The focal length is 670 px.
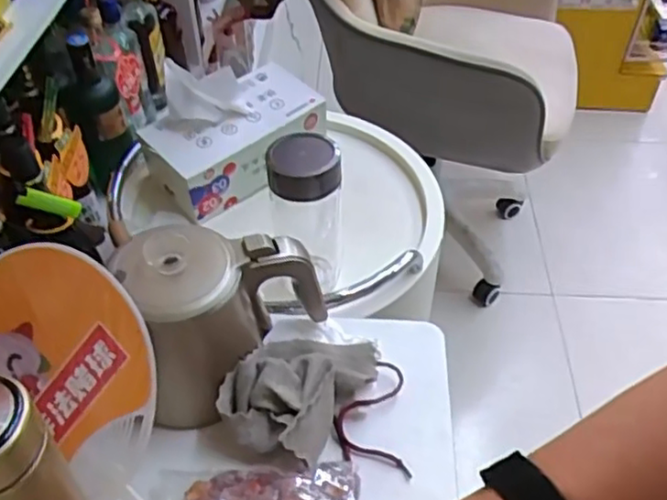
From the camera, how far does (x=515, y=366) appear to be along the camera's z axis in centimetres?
146.4

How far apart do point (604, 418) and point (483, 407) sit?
3.752 ft

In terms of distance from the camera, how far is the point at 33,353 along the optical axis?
52.5 centimetres

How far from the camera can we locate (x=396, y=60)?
3.618 ft

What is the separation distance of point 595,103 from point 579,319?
0.838 metres

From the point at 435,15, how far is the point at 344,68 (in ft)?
1.289

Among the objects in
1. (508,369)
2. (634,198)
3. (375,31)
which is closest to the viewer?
(375,31)

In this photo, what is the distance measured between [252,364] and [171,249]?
122 millimetres

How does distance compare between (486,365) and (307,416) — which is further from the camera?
(486,365)

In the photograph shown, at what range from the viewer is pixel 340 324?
671 mm

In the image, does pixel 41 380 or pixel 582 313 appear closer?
pixel 41 380

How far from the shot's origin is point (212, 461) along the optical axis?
569 millimetres

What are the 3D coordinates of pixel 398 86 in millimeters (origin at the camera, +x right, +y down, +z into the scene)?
(110, -279, 1137)

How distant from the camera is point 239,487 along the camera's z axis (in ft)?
1.710

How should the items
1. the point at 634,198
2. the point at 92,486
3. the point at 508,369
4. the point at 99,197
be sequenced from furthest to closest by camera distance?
the point at 634,198
the point at 508,369
the point at 99,197
the point at 92,486

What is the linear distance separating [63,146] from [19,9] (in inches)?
7.99

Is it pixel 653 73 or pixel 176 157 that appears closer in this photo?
pixel 176 157

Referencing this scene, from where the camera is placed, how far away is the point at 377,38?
3.606ft

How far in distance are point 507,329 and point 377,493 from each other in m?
0.996

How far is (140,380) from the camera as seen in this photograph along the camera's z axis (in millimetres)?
517

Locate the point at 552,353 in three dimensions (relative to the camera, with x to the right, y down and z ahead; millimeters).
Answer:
(486, 228, 1477)

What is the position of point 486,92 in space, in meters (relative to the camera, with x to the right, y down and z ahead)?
(0.252, -0.259, 1.102)

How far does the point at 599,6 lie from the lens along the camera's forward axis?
1800mm
